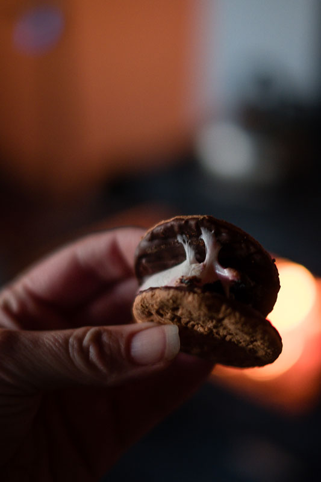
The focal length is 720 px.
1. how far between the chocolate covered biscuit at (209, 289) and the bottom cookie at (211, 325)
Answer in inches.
roughly 0.5in
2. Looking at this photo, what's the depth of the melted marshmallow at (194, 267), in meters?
It's about 0.244m away.
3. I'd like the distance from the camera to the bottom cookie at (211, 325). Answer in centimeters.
It's roughly 23.4cm from the lens.
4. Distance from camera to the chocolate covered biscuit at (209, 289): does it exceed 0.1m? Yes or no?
Yes
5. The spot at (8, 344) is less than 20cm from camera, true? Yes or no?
No
